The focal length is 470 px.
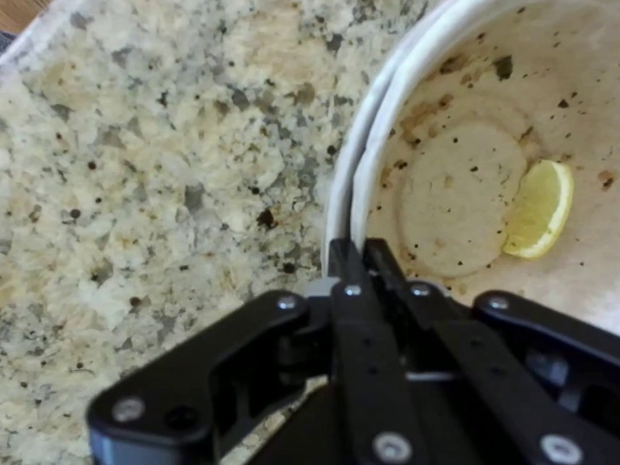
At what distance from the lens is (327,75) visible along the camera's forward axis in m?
0.231

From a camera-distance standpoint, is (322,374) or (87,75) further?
(87,75)

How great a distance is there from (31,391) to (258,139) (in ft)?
0.525

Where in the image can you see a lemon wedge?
(540, 210)

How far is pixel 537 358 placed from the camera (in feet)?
0.383

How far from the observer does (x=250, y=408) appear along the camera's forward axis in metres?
0.111

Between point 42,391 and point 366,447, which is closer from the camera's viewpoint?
point 366,447

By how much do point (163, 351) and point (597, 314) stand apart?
0.216 metres

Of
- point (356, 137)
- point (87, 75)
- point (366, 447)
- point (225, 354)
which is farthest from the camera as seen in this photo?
point (87, 75)

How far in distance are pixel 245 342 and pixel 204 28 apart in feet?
0.512

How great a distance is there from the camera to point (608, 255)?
244mm

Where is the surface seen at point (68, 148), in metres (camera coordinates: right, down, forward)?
(-0.104, -0.036, 0.196)

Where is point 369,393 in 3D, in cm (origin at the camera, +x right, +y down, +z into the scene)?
(1.0, 2.7, 8.2)

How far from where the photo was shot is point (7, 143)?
7.36 inches

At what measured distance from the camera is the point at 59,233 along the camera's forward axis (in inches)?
7.96

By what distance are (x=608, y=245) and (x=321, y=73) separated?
0.164 meters

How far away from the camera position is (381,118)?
16.1cm

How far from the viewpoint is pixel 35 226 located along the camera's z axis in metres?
0.198
